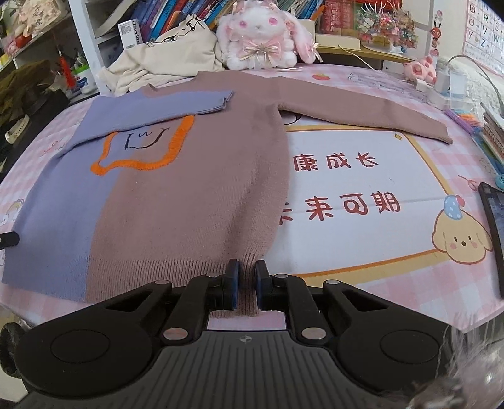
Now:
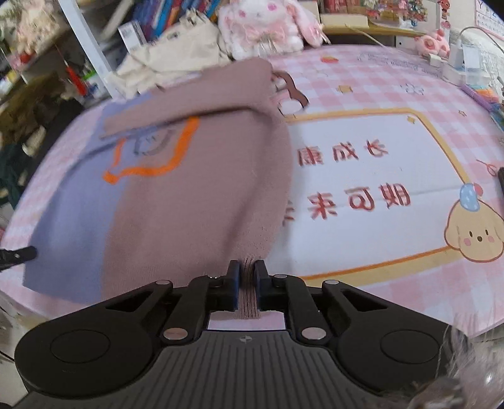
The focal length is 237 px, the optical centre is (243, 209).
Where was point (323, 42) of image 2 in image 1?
[316, 61]
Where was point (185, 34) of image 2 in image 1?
[182, 38]
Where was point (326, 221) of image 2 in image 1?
[323, 223]
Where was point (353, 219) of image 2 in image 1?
[348, 221]
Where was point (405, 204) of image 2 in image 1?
[395, 210]
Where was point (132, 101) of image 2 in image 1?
[124, 96]
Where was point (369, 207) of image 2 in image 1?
[362, 211]
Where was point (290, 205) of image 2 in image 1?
[288, 206]
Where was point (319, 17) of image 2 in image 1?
[315, 36]
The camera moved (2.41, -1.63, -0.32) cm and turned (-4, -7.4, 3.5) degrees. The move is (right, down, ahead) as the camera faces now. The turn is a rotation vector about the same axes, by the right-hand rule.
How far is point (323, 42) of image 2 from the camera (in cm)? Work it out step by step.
In image 1: (316, 61)
Lens distortion: too large to triangulate
Depth ≈ 41.7 cm
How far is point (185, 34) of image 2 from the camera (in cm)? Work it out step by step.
In image 1: (182, 38)
Lens distortion: too large to triangulate
Depth ≈ 44.5 cm
